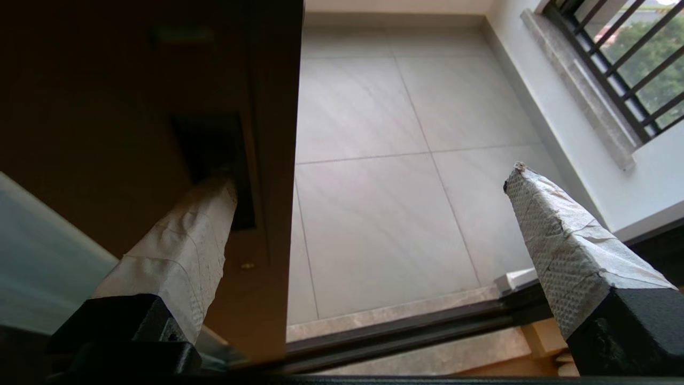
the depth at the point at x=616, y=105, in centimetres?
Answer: 136
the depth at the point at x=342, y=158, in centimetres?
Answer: 141
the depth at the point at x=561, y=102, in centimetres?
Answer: 150
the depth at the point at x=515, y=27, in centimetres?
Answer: 170
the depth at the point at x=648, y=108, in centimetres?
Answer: 130
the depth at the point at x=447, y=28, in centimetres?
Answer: 189
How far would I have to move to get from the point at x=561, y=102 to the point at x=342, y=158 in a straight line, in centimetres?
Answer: 100
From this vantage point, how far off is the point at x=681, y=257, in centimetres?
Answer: 68
